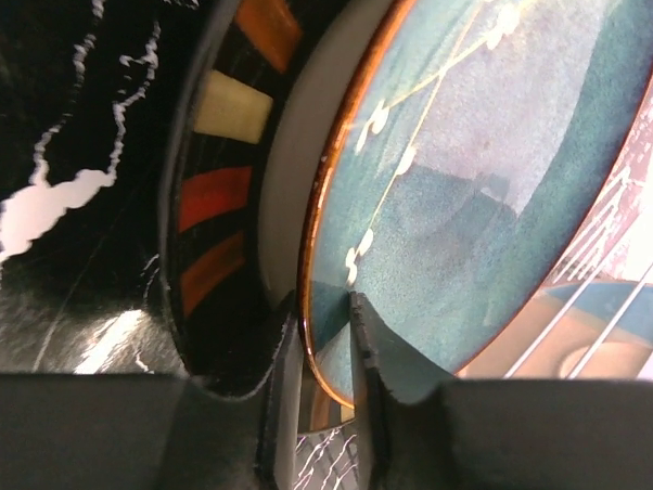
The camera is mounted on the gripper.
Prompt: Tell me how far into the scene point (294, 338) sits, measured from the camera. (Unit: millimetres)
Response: 95mm

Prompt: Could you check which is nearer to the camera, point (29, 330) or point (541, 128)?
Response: point (29, 330)

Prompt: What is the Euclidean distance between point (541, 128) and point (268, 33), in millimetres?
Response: 156mm

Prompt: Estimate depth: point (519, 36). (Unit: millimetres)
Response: 157mm

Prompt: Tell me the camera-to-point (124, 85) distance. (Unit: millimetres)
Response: 96mm

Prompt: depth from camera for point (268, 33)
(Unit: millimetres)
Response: 86mm

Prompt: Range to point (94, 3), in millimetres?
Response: 86mm

